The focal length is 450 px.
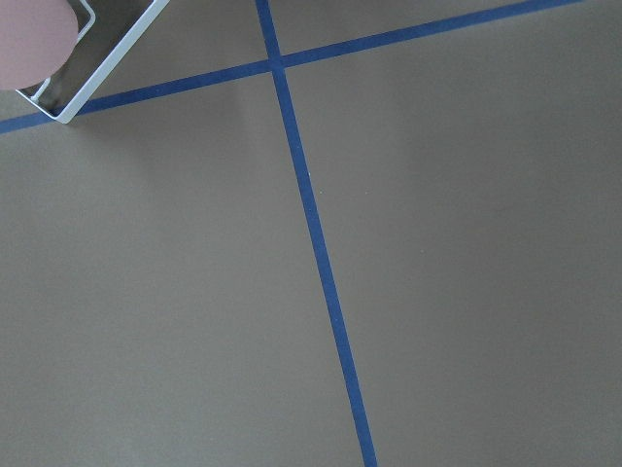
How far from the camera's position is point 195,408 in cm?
35.4

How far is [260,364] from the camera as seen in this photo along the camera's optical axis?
356 millimetres

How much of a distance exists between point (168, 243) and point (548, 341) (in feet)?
1.02

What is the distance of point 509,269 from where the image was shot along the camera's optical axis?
1.185 feet

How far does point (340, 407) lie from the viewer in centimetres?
35.7

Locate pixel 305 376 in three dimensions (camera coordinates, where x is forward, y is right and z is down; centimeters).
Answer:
(35.6, -0.5, 11.0)

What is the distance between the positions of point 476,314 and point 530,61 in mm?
208

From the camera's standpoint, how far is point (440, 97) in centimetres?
36.1

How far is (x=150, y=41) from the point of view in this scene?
0.36 meters

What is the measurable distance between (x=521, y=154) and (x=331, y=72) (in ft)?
0.54

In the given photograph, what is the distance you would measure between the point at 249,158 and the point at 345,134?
0.08 meters

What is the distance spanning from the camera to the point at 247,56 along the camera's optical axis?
1.173 ft

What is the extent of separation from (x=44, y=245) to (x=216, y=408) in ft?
0.61

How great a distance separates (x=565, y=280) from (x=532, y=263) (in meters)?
0.03

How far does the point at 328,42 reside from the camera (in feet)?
1.18

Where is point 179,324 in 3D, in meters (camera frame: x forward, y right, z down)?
(0.355, -0.104, 0.069)

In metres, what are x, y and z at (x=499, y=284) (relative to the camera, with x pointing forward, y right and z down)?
(0.361, 0.150, 0.039)

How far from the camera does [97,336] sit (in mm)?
353
